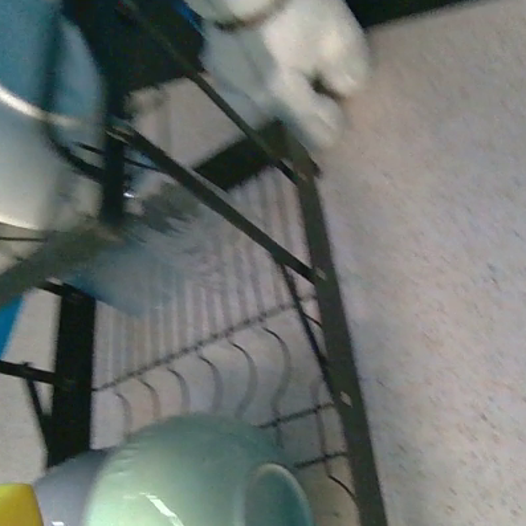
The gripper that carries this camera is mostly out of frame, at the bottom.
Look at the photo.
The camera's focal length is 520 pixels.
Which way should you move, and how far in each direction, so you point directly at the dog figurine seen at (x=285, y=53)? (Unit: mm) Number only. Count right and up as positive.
(-7, 79)
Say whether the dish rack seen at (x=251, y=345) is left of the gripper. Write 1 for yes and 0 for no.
1
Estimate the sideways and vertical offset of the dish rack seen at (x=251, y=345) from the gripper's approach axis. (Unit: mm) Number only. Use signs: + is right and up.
(-35, -140)
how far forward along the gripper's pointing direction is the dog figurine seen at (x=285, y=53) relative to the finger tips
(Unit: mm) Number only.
415
